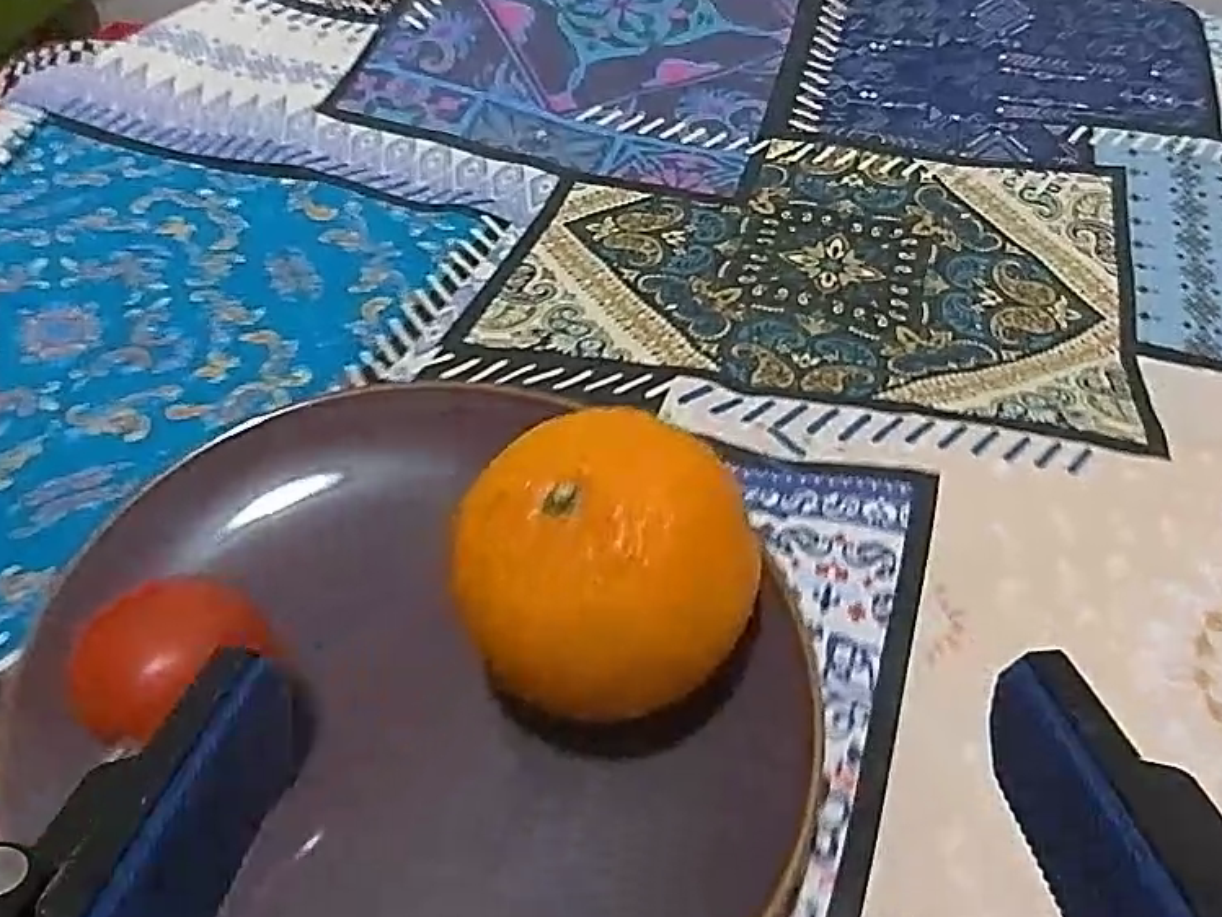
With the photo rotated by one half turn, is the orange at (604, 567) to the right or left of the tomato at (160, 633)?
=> left
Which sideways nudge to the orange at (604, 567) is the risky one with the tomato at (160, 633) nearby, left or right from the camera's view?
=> left
